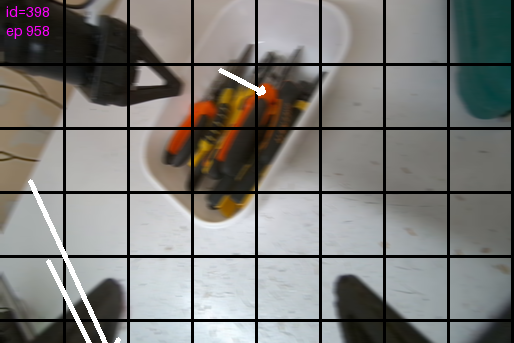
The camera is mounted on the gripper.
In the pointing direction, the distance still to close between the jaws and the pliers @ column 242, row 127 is fifteen centimetres.
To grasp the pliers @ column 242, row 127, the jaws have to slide right.
